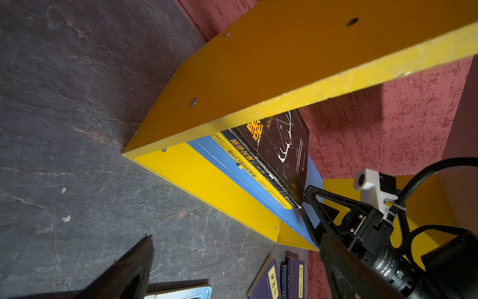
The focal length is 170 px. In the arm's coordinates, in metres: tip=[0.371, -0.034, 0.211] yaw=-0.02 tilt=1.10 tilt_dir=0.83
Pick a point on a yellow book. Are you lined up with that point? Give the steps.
Yellow book: at (248, 166)
Going straight down, the gripper lands at: (108, 220)
Error right in the image ~ 0.083 m
Error up in the image ~ 0.059 m
Image right, in the arm's axes = (cos(yaw), sin(yaw)) = (cos(-0.02), sin(-0.02)) = (1.000, -0.020)
Image up, in the arm's axes = (-sin(yaw), cos(yaw)) = (0.020, 1.000)
Move = error right * image right + error up * image up = 0.083 * (1.000, -0.020) + 0.059 * (0.020, 1.000) = (0.084, 0.057) m
New position = tip + move = (0.371, -0.034) + (0.084, 0.057) = (0.455, 0.023) m
Distance to move = sqrt(0.084**2 + 0.057**2) = 0.102 m
Lined up (within 0.02 m)? 0.102 >= 0.02, so no
